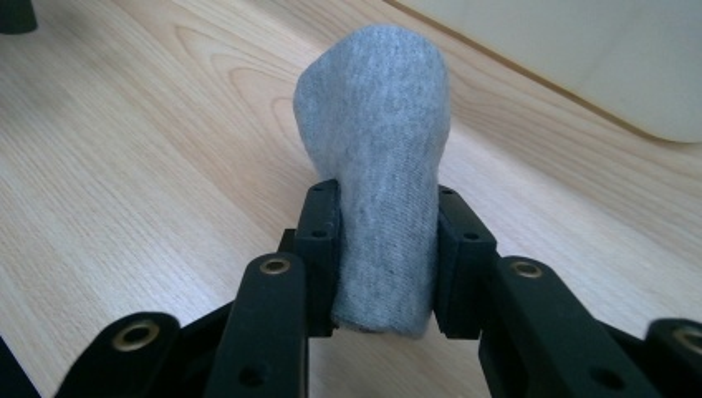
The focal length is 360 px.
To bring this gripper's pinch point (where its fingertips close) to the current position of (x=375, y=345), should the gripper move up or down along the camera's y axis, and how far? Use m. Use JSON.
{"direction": "down", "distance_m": 0.042}

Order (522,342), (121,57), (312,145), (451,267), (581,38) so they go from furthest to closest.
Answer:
(121,57)
(581,38)
(312,145)
(451,267)
(522,342)

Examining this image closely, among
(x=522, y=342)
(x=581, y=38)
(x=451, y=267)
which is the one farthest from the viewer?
(x=581, y=38)

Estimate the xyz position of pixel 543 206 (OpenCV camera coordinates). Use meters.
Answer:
(0.075, 0.002, 0.139)

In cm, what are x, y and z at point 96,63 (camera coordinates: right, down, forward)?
(-12.8, -6.9, 18.1)

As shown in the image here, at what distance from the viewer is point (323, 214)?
8.4 centimetres

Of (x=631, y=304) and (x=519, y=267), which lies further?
(x=631, y=304)

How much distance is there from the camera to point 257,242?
0.140m

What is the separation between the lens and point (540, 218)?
137 millimetres

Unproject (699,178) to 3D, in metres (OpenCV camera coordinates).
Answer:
(0.136, -0.009, 0.139)

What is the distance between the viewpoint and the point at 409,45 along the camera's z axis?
81mm

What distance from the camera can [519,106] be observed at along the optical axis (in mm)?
157

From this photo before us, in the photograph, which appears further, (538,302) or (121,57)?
(121,57)

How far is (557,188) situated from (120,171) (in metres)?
0.183

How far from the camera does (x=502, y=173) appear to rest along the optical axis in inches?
5.70

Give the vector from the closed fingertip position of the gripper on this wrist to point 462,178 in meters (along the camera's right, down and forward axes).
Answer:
(0.037, -0.017, 0.033)

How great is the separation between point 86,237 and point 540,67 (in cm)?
20.1

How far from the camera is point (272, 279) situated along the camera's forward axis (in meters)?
0.068

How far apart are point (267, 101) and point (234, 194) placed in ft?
0.155

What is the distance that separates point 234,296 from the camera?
0.132 m

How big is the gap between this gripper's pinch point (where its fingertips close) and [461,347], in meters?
0.051

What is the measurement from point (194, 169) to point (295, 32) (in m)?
0.087

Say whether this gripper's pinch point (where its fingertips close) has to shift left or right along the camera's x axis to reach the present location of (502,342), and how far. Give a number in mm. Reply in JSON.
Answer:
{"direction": "right", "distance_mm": 20}

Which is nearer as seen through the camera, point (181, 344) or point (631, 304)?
point (181, 344)

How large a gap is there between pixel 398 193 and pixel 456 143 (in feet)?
0.267

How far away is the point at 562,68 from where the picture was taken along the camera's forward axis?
0.477 ft

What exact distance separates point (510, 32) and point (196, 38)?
0.151 m
